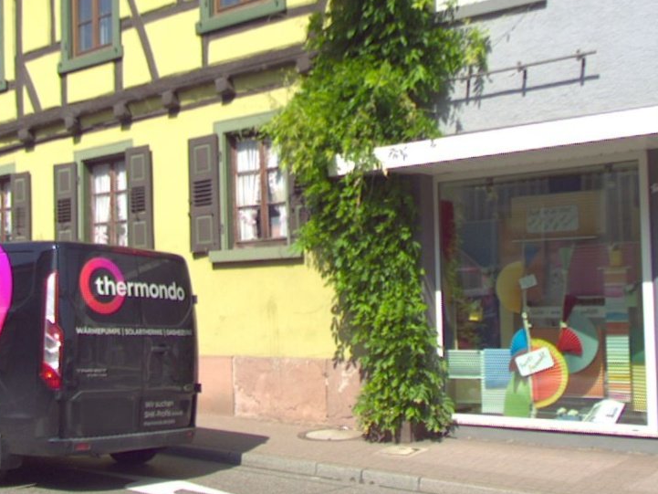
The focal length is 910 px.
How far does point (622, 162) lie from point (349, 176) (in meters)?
2.64

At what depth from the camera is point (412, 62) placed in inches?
362

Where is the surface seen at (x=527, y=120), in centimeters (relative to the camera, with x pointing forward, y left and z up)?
(878, -180, 113)

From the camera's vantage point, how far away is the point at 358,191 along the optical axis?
8.94 meters

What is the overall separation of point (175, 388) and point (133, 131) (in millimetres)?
5821

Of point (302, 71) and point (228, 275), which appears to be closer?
point (228, 275)

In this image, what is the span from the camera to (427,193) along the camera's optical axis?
366 inches

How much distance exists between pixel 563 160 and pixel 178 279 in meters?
3.94

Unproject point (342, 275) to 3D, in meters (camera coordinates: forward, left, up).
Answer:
(9.79, -0.13, -0.30)

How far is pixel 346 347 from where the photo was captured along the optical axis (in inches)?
391

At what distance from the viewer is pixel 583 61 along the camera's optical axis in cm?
853

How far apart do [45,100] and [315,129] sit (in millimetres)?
5667

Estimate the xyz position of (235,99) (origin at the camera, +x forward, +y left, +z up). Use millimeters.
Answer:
(10830, 1137, 1709)

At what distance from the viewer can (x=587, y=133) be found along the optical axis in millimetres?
7711

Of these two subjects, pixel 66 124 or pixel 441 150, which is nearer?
pixel 441 150

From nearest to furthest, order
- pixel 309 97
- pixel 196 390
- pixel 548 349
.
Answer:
1. pixel 196 390
2. pixel 548 349
3. pixel 309 97

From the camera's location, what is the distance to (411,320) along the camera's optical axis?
8.98 metres

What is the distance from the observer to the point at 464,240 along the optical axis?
1017cm

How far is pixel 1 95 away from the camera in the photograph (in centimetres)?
1326

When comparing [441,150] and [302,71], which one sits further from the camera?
[302,71]

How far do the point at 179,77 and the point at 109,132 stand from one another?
1.59 meters

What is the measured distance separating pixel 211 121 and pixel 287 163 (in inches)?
46.5

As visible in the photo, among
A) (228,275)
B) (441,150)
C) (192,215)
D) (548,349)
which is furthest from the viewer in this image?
(192,215)
